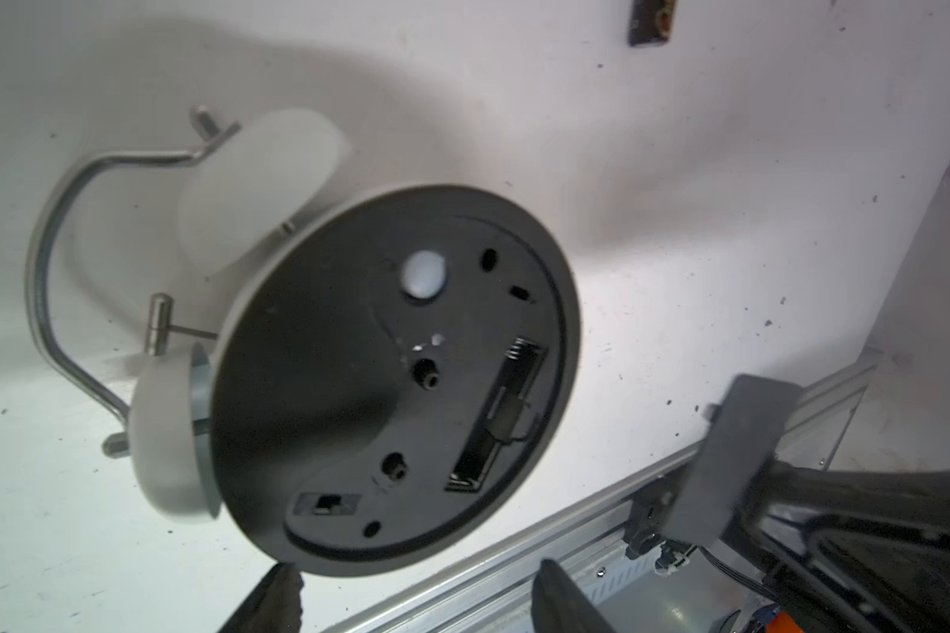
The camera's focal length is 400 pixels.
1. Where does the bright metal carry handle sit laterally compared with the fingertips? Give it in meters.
Something like 0.105 m left.
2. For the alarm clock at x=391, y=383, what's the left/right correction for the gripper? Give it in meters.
From here, 0.008 m left.
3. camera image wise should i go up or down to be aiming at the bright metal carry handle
Shift up, then it points at the bright metal carry handle.
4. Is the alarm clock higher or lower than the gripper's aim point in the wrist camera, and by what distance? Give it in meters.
0.030 m up relative to the gripper axis.
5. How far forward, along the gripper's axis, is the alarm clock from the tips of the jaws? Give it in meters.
0.034 m ahead.
